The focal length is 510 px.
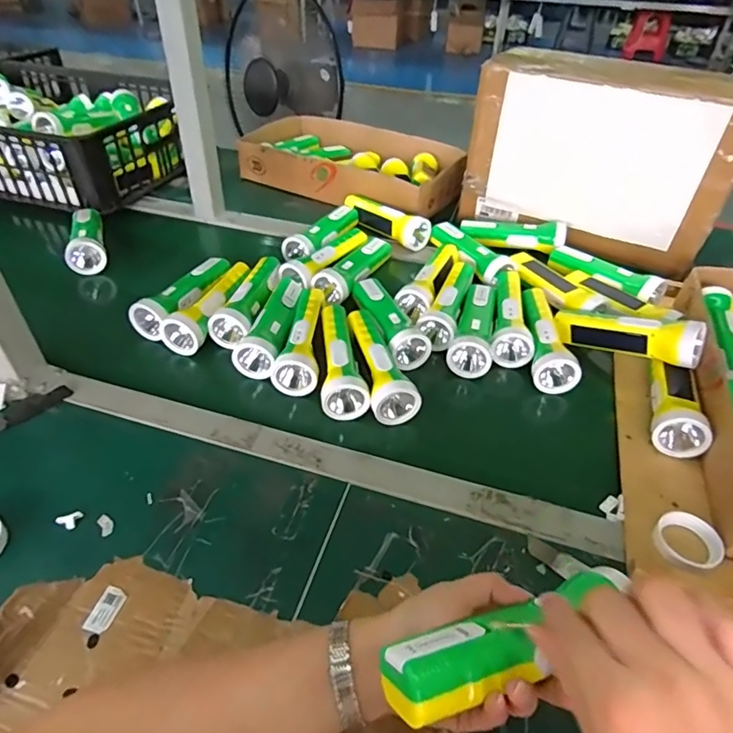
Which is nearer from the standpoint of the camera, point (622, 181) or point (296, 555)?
point (296, 555)

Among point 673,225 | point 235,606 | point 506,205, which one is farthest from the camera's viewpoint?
point 506,205

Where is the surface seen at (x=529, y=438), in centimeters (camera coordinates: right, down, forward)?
(20.4, 9.1, 63.7)

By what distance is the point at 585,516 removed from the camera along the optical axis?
1.608 feet

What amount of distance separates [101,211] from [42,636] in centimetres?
73.6

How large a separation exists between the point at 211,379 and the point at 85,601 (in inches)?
12.70

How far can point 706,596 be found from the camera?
0.42 meters

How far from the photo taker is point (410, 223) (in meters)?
0.83

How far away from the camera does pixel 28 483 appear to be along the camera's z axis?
1.635 ft

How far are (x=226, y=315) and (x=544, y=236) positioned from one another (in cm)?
52.4

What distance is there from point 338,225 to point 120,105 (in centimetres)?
61.6

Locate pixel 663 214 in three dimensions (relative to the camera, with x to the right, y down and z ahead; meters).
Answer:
(0.446, -0.228, 0.766)

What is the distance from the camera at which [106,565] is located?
0.44 m

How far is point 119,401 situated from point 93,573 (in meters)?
0.21

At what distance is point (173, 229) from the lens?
108.6 centimetres

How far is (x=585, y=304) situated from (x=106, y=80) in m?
1.20

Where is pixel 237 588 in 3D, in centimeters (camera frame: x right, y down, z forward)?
(-10.8, 18.7, 42.9)

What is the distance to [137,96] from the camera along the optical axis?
116.5 centimetres

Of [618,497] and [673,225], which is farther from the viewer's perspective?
[673,225]

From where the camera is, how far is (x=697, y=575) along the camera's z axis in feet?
1.44

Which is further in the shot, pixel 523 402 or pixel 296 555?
pixel 523 402

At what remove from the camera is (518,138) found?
816 mm

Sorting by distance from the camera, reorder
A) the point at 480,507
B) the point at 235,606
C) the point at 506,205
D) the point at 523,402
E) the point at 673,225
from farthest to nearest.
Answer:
the point at 506,205 → the point at 673,225 → the point at 523,402 → the point at 480,507 → the point at 235,606
